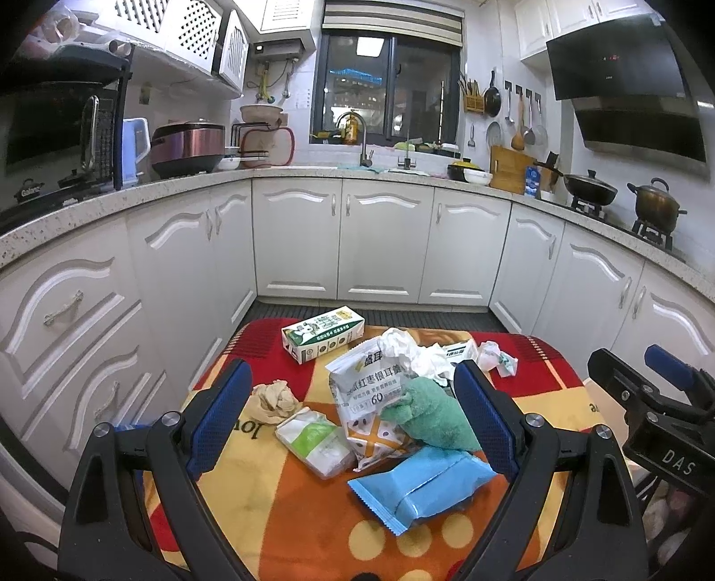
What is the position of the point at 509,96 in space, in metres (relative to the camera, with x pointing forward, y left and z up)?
(1.224, -1.010, 1.267)

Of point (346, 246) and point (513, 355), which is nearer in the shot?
point (513, 355)

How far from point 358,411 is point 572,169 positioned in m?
1.98

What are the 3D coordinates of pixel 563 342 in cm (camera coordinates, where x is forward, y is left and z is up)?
(86.5, -85.1, -20.4)

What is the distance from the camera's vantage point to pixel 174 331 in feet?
2.18

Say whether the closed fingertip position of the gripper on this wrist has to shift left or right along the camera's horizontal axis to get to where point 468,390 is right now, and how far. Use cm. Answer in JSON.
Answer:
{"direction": "right", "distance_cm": 4.5}

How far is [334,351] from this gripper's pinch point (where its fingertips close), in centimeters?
27.7

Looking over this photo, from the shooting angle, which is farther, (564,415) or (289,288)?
(289,288)

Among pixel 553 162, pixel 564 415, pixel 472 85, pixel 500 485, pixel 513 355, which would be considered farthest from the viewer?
pixel 472 85

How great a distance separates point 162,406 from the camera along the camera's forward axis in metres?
0.57

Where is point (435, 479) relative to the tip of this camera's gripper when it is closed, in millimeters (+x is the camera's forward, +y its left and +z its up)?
(51, -67, -119)

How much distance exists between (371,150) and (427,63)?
93.9 centimetres

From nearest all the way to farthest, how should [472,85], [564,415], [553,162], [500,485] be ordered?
1. [500,485]
2. [564,415]
3. [553,162]
4. [472,85]

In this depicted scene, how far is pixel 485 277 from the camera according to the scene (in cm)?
146.9

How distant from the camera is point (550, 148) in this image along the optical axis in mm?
1292

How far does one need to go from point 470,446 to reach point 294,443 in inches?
6.69

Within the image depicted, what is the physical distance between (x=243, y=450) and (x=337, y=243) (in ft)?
3.99

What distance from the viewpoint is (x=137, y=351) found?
488 mm

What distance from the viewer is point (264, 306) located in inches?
58.51

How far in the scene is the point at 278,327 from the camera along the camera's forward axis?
17.62 inches

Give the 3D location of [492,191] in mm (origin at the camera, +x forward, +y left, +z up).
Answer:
(1243, -729, 528)

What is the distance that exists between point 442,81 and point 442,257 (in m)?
1.42

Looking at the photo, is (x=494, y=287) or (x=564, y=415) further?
(x=494, y=287)

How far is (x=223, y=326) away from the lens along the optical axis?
104.7 cm

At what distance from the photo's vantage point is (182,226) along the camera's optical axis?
2.240ft

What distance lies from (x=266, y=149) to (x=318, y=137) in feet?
1.21

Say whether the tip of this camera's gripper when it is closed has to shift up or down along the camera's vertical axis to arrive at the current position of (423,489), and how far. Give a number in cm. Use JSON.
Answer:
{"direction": "down", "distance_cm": 12.2}
